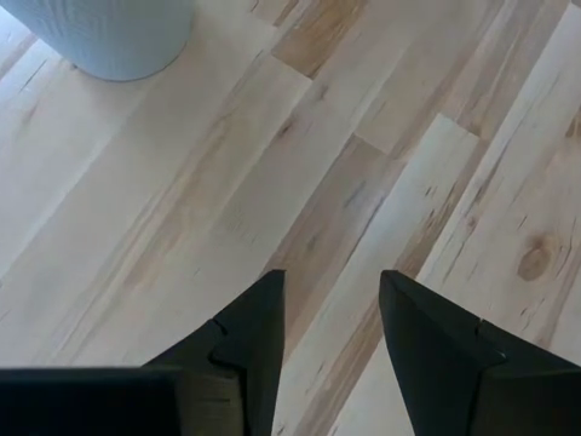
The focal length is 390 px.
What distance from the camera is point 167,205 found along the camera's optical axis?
0.26m

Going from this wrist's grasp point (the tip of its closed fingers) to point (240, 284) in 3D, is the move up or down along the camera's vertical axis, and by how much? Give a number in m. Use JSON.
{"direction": "down", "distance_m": 0.023}

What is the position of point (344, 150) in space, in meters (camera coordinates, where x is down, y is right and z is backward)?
(-0.047, 0.038, -0.273)

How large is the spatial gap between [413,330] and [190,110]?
0.24 meters

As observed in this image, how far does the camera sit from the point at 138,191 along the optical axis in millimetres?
263

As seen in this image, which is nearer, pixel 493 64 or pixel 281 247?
pixel 281 247

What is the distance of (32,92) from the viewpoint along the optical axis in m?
0.27

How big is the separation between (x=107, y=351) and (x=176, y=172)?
12.1 centimetres

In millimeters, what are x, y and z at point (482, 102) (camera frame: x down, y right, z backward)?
(-85, 142, -284)

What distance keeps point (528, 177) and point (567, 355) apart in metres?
0.12

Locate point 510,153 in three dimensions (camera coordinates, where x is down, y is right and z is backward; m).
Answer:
(-0.047, 0.159, -0.277)

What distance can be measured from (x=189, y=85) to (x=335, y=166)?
118 mm

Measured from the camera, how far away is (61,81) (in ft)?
0.90

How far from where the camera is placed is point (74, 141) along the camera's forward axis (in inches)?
10.54

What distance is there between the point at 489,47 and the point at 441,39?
0.125 ft

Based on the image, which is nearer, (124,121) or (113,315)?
(113,315)

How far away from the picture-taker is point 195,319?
248 millimetres

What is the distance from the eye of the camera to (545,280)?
26.0cm

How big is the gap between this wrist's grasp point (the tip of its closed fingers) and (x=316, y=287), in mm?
148

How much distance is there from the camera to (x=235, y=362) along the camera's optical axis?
5.9cm

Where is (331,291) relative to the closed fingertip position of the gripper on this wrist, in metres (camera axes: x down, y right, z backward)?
(0.028, 0.013, -0.145)

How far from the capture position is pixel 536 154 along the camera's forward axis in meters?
0.28

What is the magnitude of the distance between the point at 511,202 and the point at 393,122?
100 mm

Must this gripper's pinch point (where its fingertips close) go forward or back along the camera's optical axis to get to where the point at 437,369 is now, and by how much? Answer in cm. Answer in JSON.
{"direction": "back", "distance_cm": 3.7}
